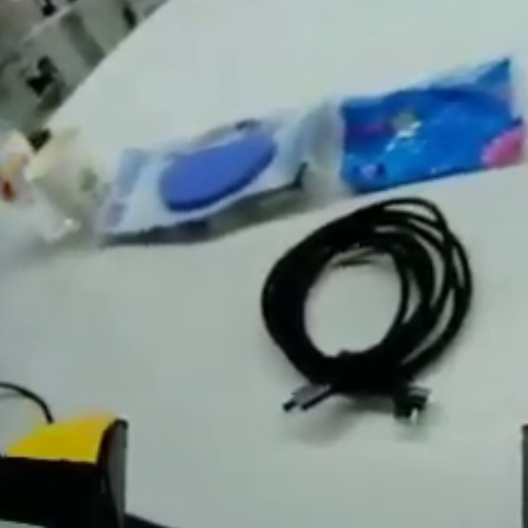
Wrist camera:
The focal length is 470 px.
[request] Sweeping a sheet leftward across the whole view, which ends up covered first: the blue disc or the blue packet located at column 451, row 125?
[reply] the blue packet
[request] For someone opposite the camera, to bring the blue packet located at column 451, row 125 closer to the blue disc, should I say move it to your left or right?
[reply] right
